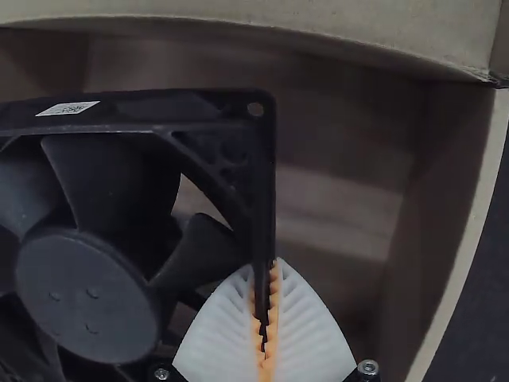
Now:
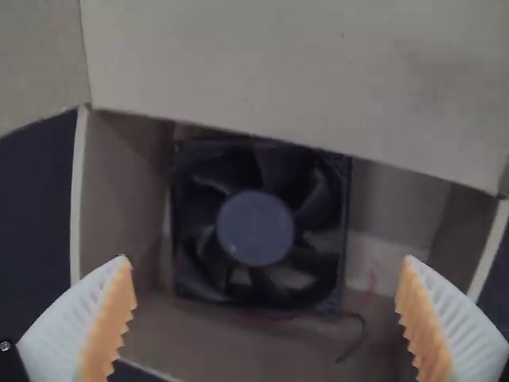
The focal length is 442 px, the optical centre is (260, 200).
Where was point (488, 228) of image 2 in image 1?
[480, 134]
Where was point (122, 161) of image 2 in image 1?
[20, 96]
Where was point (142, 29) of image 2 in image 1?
out of view
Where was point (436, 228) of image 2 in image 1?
[408, 160]
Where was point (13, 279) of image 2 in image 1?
out of view
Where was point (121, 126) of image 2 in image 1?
[18, 55]
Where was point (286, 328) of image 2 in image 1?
hidden
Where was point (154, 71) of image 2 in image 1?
out of view
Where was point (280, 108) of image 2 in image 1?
out of view
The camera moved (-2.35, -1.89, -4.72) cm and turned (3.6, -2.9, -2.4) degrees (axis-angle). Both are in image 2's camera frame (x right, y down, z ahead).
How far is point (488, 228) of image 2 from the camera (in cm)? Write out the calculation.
In image 1: (480, 134)
Lens distortion: too large to triangulate
Depth by eye ≈ 14.3 cm
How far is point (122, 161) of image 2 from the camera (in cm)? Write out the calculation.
In image 1: (20, 96)
Lens distortion: too large to triangulate
Depth by eye ≈ 21.1 cm
